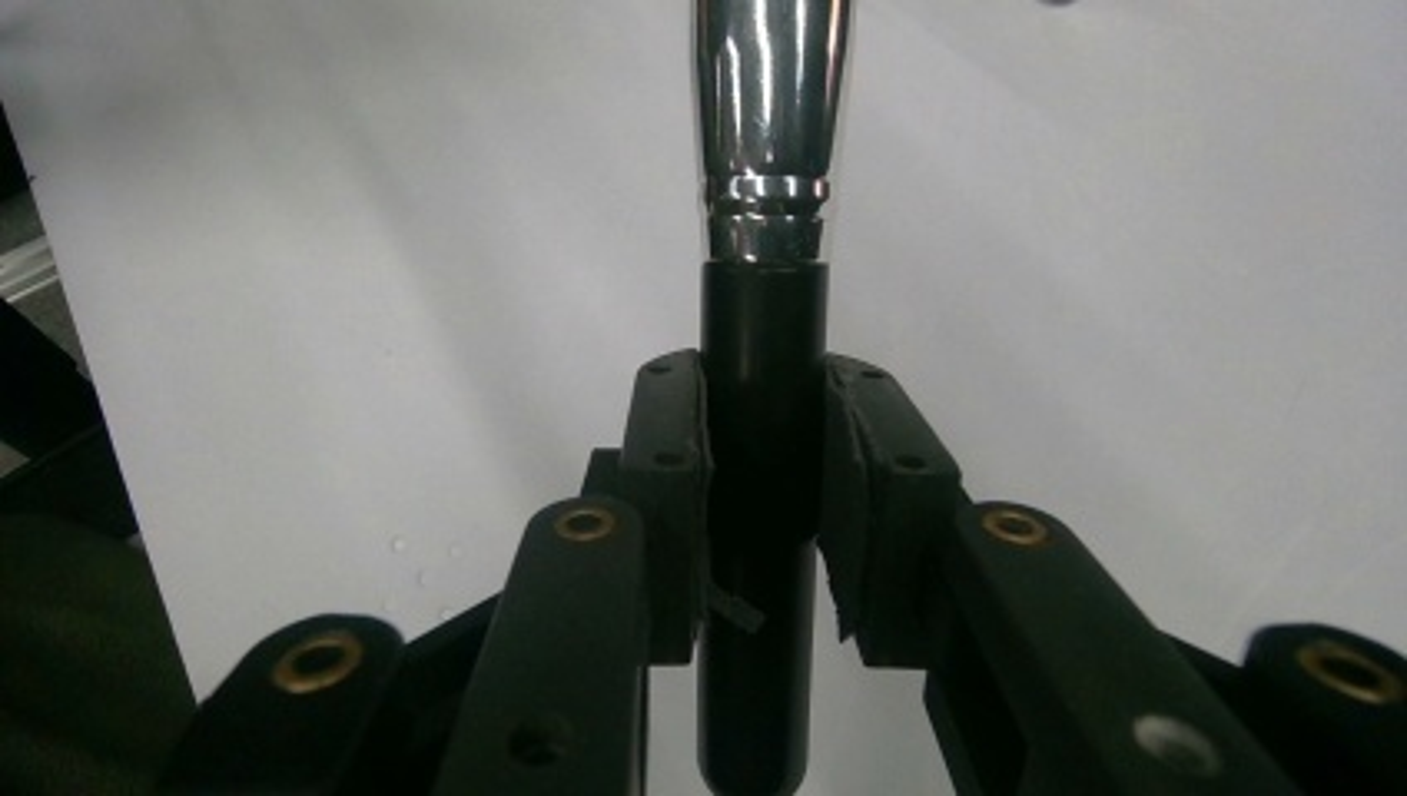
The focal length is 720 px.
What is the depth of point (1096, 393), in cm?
18.3
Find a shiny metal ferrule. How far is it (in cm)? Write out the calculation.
Position in the image: (768, 44)
Opposite edges: (701, 131), (834, 131)
Size in pixels = 834 - 701 = 133 px
Real size ~ 1.4 cm
Distance = focal length * real size / size in pixels = 720 * 1.4 / 133 = 7.6 cm
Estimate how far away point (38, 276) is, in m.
1.179
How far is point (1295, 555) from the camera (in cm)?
16.2
